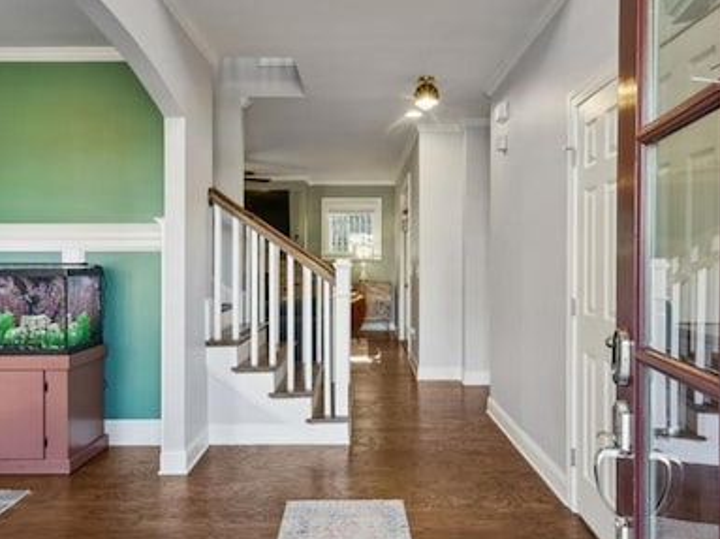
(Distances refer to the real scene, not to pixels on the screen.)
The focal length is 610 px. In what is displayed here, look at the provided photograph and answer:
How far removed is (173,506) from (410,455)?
1409mm

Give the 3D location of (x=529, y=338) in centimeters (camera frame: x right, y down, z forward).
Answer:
(99, 40, 356)

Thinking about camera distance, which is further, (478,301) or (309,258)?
(478,301)

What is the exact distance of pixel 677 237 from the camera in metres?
1.01

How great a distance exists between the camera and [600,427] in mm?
2575

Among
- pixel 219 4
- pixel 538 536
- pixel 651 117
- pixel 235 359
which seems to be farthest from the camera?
pixel 235 359

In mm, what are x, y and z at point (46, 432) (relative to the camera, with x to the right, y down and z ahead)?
(-1749, 910, 3407)

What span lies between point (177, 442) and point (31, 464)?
0.83 m

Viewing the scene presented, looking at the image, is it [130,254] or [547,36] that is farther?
[130,254]

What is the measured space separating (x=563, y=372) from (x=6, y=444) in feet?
9.94

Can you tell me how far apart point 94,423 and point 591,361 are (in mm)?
2890

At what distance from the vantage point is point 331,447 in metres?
3.83

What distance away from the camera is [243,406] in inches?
154

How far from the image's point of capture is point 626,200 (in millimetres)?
1053

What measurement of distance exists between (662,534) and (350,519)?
1.98m

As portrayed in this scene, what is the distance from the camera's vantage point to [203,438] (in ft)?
12.4

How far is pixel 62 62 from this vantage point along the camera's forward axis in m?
3.83

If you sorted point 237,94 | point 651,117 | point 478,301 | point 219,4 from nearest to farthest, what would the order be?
point 651,117, point 219,4, point 237,94, point 478,301

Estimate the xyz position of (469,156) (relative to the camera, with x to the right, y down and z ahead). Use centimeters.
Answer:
(103, -107, 577)

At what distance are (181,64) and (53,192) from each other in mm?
1263

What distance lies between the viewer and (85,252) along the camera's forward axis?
3.87 m

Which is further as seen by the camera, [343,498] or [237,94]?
[237,94]

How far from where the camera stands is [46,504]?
298cm
